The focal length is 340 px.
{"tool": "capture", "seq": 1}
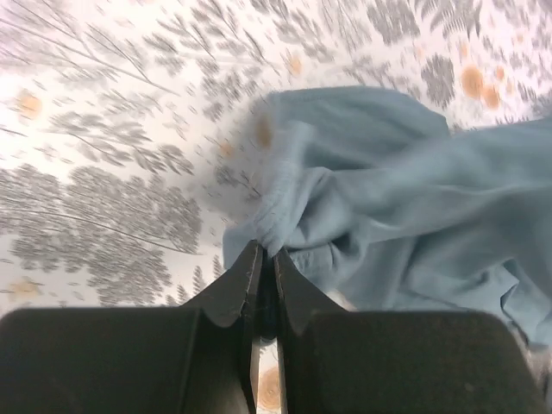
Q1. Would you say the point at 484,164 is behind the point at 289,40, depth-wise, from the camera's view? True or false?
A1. false

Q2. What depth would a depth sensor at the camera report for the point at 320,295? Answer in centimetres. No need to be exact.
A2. 9

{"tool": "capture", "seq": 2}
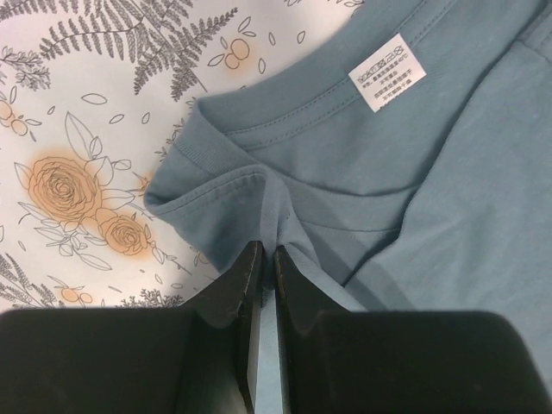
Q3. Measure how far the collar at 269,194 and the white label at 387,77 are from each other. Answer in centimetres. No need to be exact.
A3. 7

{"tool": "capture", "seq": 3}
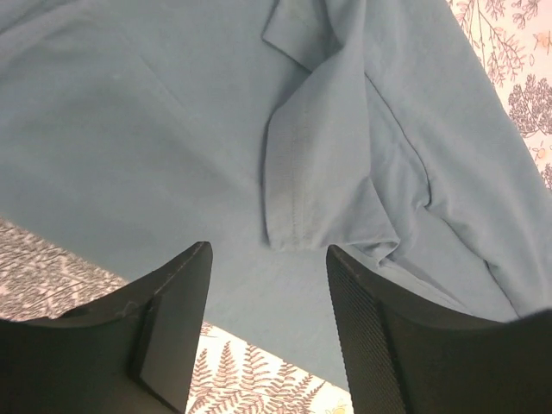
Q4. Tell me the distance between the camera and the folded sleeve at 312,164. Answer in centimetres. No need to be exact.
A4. 23

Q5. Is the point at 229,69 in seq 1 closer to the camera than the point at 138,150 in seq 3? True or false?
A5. false

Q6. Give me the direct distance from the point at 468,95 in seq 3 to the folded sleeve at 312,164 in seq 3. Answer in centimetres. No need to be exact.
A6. 14

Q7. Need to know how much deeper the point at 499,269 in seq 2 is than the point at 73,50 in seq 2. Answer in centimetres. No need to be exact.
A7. 3

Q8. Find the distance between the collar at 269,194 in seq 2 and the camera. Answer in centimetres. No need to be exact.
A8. 17

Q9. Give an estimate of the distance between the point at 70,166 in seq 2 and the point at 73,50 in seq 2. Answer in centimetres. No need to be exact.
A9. 6

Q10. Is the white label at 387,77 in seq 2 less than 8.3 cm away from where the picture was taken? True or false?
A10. false

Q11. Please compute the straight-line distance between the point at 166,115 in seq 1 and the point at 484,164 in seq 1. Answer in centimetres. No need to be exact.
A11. 25

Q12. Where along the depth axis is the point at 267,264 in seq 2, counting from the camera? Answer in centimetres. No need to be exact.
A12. 14

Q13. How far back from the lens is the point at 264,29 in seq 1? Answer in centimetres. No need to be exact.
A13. 31

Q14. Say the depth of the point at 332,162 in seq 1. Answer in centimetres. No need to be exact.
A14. 26

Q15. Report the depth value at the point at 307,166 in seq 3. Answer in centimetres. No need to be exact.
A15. 23

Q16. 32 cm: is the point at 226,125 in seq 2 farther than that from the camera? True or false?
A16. false

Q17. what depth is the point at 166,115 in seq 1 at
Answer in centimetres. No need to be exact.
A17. 27

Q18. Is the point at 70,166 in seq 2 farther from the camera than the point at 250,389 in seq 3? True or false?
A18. false

